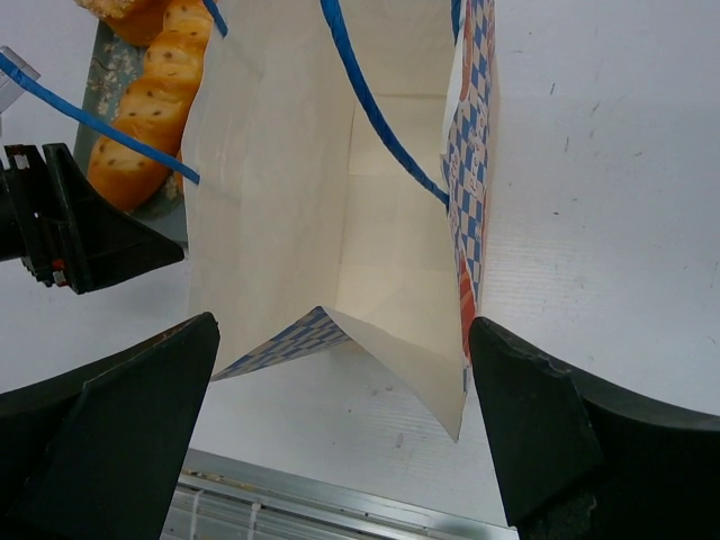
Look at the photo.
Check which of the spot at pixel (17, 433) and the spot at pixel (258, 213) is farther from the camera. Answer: spot at pixel (258, 213)
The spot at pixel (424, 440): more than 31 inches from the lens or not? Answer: no
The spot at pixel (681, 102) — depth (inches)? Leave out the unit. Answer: 16.0
